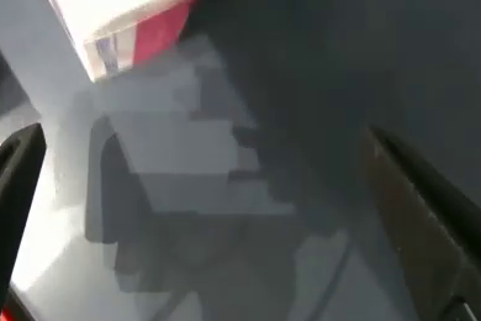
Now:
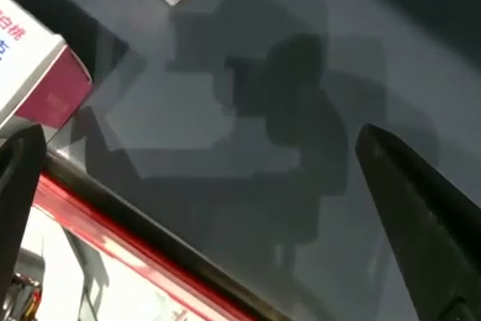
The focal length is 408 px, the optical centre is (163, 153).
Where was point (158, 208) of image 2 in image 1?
hidden
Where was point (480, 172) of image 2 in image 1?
[302, 319]
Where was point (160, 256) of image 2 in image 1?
out of view
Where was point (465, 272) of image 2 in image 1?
on the gripper
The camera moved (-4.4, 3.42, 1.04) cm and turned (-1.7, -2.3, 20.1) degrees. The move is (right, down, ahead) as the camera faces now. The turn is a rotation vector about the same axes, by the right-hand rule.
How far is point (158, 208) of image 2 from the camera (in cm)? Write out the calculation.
In image 1: hidden, so can't triangulate
Depth by eye ≈ 16.6 cm
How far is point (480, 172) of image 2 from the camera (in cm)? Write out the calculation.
In image 1: (302, 319)
Lens distortion: small
Corrected for the turn = (302, 319) rotated by (1.7, 2.3, -20.1) degrees = (366, 247)
Shift in x = 366 - 480 = -114 px
Pixels from centre = 366 - 163 = 203 px
Depth = (focal length * move right - pixels from centre * move ahead) / shift = (408 * (-4.4) - 203 * 1.04) / (-114) = (-1795.2 - 211.12) / (-114) = -2006.32 / (-114) = 17.6 cm
